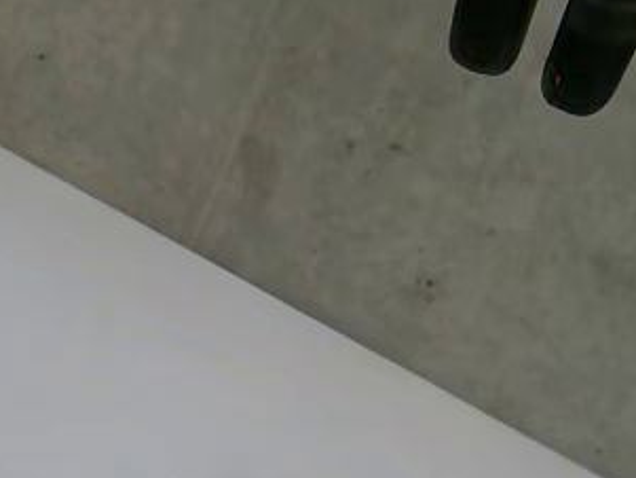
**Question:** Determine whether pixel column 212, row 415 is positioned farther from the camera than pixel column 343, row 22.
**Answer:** no

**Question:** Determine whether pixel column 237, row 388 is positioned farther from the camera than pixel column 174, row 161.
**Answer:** no

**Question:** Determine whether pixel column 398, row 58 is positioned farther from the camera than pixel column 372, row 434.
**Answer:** yes

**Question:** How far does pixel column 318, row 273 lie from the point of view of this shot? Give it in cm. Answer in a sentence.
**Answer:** Pixel column 318, row 273 sits about 74.7 cm away.

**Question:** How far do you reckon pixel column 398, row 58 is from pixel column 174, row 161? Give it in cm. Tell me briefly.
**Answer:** Best guess: 22.3 cm.

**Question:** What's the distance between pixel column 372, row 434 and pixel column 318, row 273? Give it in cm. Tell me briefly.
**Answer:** Around 19.6 cm.

